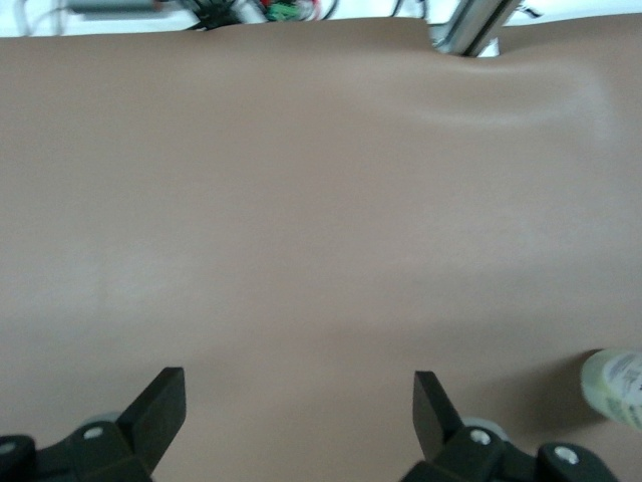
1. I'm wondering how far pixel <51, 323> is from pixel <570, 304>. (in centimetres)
I get 55.3 cm.
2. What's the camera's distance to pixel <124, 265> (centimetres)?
Close to 40.2 cm.
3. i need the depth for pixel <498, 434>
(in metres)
0.106 m or so.
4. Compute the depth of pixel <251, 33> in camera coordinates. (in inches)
17.2 in or so.
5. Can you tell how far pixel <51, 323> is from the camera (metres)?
0.392 m from the camera.
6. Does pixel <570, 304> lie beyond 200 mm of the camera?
Yes.
